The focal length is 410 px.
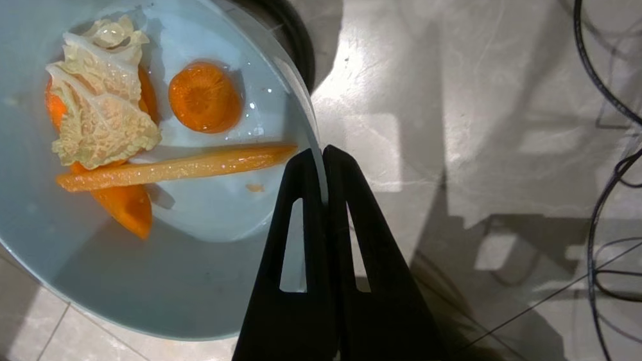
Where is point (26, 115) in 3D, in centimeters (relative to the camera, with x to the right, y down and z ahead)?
(-9.9, -2.2, 13.1)

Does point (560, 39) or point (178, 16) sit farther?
point (560, 39)

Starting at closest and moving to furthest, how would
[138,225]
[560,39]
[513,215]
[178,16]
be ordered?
[178,16] → [138,225] → [560,39] → [513,215]

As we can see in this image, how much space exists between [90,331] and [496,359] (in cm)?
84.2

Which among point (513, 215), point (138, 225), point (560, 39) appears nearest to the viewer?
point (138, 225)

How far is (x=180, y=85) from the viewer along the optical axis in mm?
130

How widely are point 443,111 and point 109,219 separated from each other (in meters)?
0.480

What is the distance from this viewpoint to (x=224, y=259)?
0.154m

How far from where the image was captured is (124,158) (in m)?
0.135

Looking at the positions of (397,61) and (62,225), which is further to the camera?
(397,61)

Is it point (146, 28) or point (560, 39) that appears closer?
point (146, 28)

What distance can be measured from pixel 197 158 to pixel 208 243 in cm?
3.8

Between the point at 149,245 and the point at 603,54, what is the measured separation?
542 mm

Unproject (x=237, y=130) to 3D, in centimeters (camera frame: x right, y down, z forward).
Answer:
(-2.9, -1.7, 14.2)

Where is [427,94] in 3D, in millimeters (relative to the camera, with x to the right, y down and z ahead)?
(136, -112, 549)

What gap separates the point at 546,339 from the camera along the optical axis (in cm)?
67.7

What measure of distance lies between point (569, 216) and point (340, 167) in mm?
570

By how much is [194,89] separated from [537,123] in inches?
20.33

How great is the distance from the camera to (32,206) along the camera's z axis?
5.25 inches

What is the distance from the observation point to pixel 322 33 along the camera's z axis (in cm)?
54.1

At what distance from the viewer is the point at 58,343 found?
3.124ft

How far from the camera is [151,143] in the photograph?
0.135 m

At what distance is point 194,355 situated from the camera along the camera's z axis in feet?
2.850
